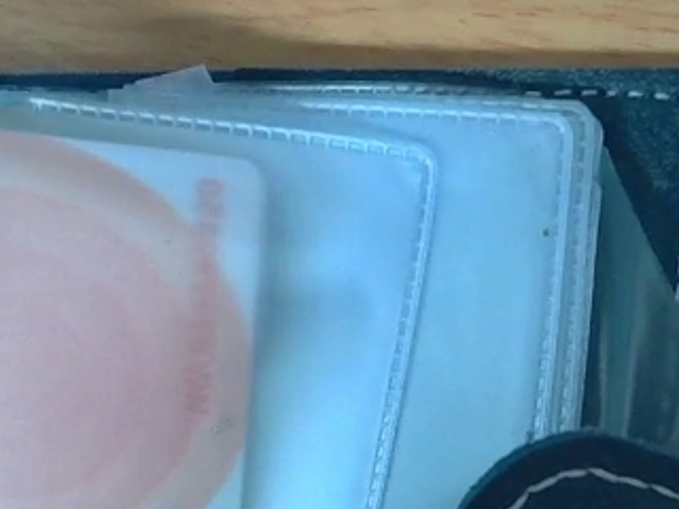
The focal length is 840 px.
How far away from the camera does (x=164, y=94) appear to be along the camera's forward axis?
0.331ft

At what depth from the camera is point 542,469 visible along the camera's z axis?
0.07 meters

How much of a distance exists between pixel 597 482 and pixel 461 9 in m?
0.06

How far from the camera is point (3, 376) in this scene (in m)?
0.10

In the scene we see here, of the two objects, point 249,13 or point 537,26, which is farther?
point 249,13

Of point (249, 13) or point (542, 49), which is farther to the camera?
point (249, 13)

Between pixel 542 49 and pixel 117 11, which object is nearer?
pixel 542 49

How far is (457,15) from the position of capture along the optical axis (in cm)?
10.2

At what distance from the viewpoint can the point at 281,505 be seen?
3.80 inches

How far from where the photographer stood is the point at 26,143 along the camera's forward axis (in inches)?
3.64

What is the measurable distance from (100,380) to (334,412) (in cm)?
2.6

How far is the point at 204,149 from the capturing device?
0.10 m

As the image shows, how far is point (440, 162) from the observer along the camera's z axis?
0.09m

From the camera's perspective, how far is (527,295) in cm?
8.6

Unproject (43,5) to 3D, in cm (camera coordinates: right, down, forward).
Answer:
(-4.5, -3.8, 13.6)

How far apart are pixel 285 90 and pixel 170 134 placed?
0.046ft

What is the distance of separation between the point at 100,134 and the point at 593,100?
0.05 metres

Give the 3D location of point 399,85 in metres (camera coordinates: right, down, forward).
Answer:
(0.007, -0.019, 0.098)

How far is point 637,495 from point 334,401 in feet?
0.13

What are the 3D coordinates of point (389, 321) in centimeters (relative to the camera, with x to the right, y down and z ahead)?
(0.6, 0.7, 9.2)
